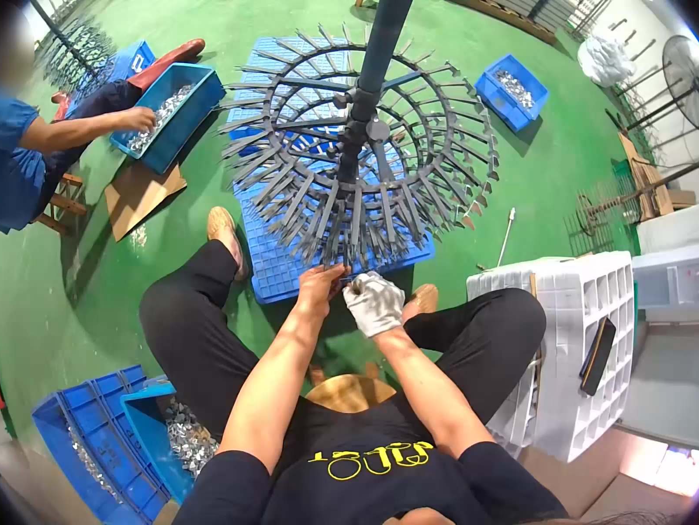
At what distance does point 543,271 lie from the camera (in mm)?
489

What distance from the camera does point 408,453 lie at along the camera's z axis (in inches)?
9.09

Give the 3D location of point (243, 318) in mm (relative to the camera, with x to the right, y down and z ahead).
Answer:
(-312, 163, 739)

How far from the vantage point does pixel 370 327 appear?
45.2cm

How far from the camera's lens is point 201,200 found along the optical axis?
783 mm

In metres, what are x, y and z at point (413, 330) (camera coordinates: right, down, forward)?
(0.154, 0.161, 0.619)

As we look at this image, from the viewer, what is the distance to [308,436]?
0.343m

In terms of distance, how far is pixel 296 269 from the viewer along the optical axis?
63.2 centimetres

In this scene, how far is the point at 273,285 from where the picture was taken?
2.036 feet

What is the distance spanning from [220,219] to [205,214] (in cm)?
8.0

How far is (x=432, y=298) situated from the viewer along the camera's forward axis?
0.781m

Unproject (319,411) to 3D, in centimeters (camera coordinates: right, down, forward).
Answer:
(-5.1, 25.1, 40.5)

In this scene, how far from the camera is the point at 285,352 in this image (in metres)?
0.372
